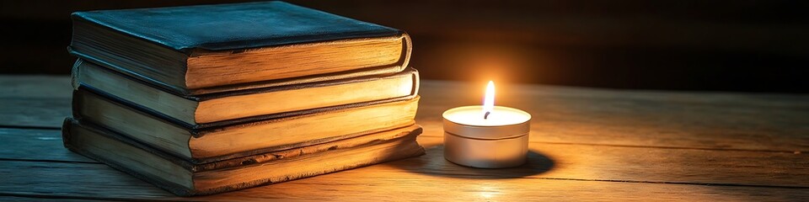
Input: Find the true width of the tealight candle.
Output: 43 mm
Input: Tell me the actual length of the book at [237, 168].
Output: 177 mm
